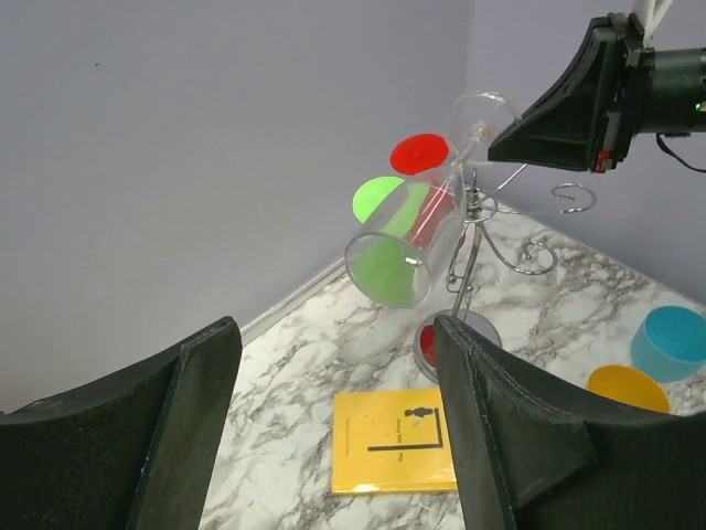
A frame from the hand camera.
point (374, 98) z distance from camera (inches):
29.4
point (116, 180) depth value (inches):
20.9
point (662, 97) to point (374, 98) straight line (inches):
20.4
